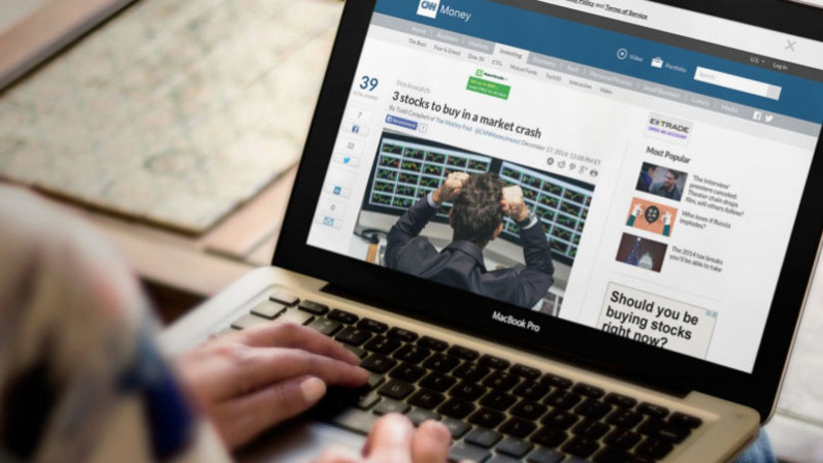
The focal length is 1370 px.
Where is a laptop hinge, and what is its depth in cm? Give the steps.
Location: (551, 355)
Endpoints: (323, 286), (685, 394)
Span in the image = √((685 - 323)² + (394 - 286)²) = 378 px
Actual span ≈ 24.0 cm
Distance from the camera = focal length × actual span / span in the image = 1370 × 24.0 / 378 = 87.0 cm
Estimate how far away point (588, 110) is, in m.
0.87
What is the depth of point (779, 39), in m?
0.85
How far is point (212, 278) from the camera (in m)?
1.09
